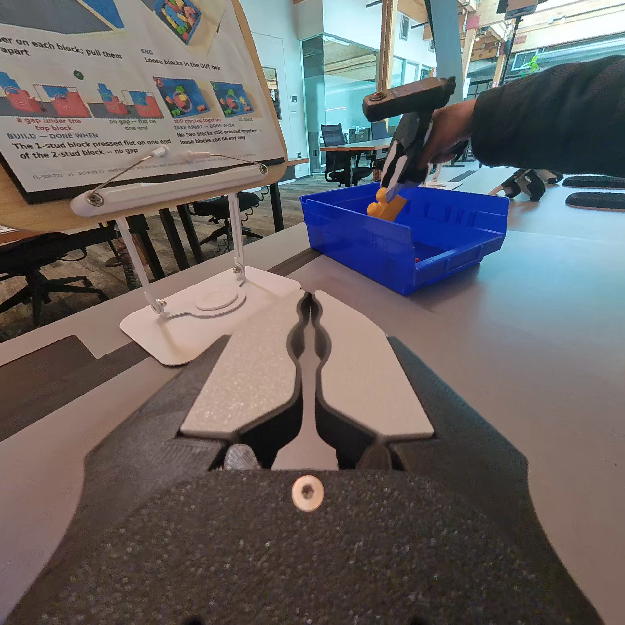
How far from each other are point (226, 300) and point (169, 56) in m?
0.272

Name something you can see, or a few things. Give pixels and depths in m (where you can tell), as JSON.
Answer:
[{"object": "dark sleeve", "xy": [558, 115], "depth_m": 0.326}, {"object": "white stand", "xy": [189, 304], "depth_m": 0.387}, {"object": "dark wood-grain floor", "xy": [90, 263]}, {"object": "grey table", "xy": [524, 338], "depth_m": 0.289}, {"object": "blue bin", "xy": [365, 250], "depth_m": 0.405}, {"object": "orange block", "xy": [385, 208], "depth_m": 0.522}]

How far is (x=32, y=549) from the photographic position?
0.533ft

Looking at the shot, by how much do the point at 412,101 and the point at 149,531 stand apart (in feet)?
1.687

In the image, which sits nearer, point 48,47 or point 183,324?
point 48,47

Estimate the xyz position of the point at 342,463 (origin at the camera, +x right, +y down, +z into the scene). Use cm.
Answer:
(2.2, 11.1, 19.2)

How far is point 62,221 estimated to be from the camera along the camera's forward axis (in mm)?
224

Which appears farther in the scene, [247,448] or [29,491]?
[29,491]

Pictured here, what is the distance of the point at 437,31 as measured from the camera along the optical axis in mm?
833

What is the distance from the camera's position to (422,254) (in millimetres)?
494

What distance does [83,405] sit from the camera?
0.829 ft

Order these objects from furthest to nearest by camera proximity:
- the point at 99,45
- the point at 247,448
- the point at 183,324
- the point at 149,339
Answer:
1. the point at 183,324
2. the point at 149,339
3. the point at 99,45
4. the point at 247,448

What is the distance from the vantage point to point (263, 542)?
0.140 ft

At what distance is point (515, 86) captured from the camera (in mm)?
353

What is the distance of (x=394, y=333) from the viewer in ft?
1.024

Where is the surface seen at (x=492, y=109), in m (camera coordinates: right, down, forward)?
(0.254, -0.287, 0.370)

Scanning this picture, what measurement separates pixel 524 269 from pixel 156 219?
4.587 meters

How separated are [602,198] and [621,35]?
7421 millimetres
